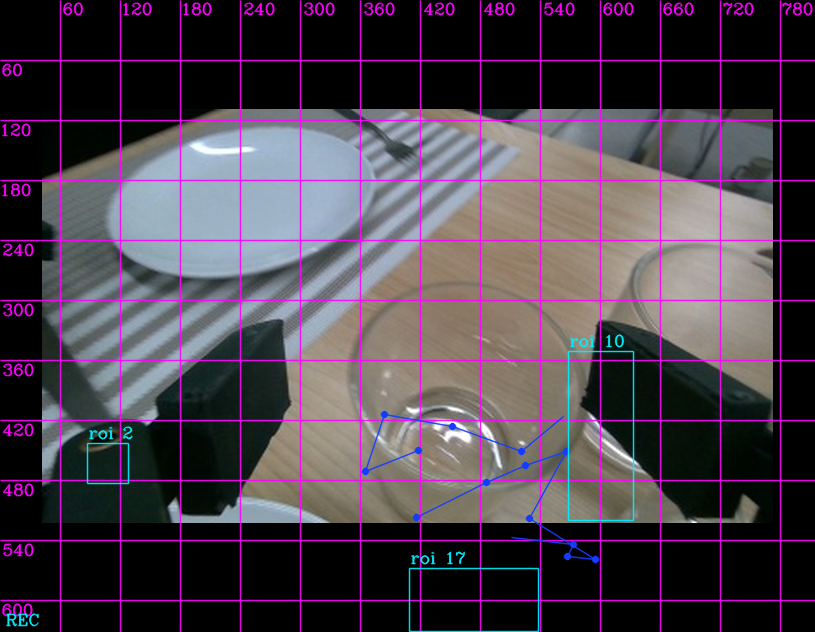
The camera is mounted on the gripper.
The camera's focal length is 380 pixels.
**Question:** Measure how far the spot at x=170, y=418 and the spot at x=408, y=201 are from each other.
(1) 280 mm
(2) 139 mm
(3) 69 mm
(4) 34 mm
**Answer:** (1) 280 mm

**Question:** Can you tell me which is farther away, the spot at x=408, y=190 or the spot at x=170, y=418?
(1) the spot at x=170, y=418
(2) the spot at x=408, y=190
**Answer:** (2) the spot at x=408, y=190

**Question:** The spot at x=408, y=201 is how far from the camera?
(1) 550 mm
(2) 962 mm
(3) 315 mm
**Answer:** (3) 315 mm

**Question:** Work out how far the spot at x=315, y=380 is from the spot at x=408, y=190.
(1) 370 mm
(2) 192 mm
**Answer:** (2) 192 mm

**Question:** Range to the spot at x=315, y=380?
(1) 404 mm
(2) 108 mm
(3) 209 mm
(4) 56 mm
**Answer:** (3) 209 mm

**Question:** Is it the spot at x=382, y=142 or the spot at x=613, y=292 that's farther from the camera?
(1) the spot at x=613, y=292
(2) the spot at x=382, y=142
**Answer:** (2) the spot at x=382, y=142

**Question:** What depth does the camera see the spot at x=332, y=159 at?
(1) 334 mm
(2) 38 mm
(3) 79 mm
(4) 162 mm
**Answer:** (1) 334 mm

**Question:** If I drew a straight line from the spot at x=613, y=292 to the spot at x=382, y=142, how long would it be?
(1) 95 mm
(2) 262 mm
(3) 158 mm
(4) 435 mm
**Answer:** (2) 262 mm

